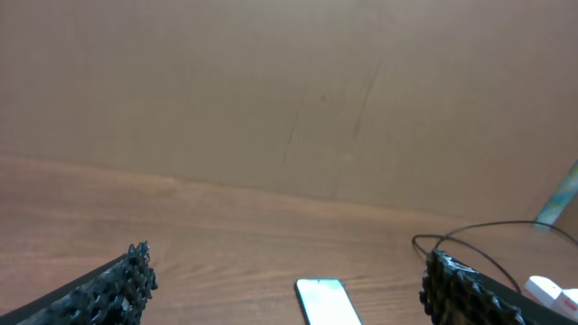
What distance is the phone seen at [328, 310] from the robot's fingertips? Reply in plain English.
Answer:
Close to 349 millimetres.
